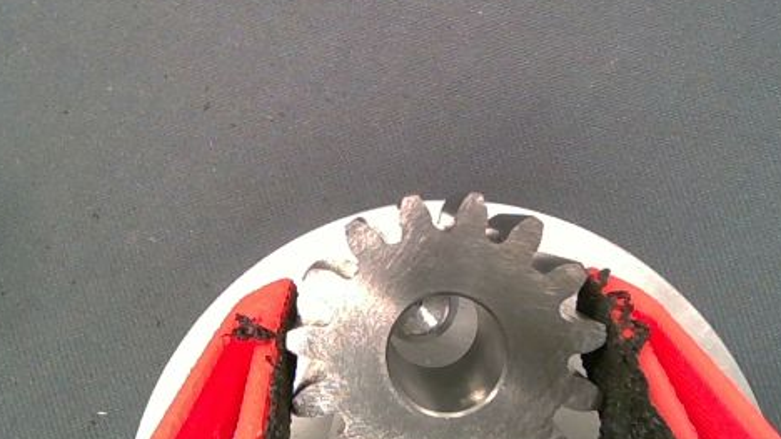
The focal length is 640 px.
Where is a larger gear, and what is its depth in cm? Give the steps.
Pixel: (438, 344)
Endpoints: (305, 324), (591, 384)
Apparent size = √((591 − 305)² + (384 − 324)²) = 292 px
True size ≈ 3.6 cm
Distance from the camera = focal length × true size ÷ apparent size = 640 × 3.6 ÷ 292 = 7.9 cm
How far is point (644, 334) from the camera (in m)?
0.077
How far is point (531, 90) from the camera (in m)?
0.143
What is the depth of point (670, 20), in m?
0.143
